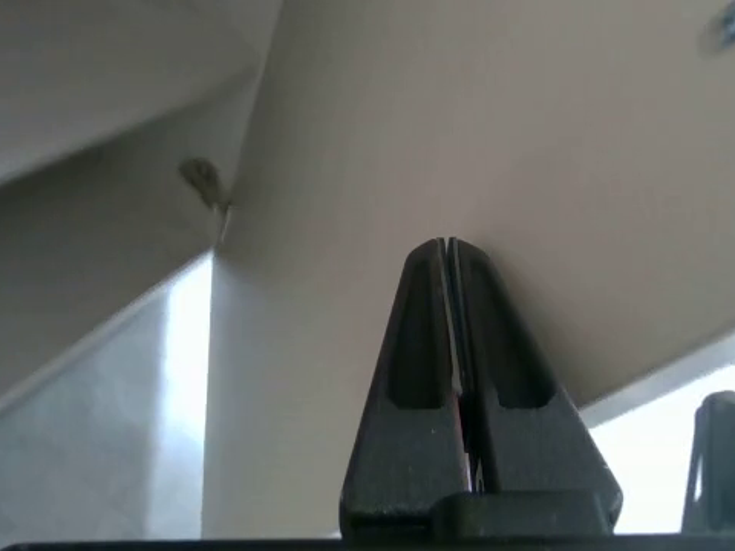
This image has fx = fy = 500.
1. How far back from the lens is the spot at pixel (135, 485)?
around 57.7 cm
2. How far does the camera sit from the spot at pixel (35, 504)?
around 53.3 cm
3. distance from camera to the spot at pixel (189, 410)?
around 65.1 cm
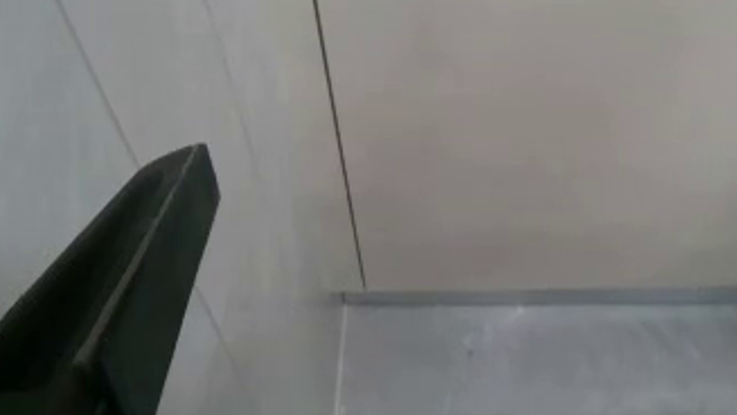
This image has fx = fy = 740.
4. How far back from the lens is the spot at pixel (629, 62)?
around 48.4 cm
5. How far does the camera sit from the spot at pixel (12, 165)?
around 20.0 cm
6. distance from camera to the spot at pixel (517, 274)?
around 68.8 cm
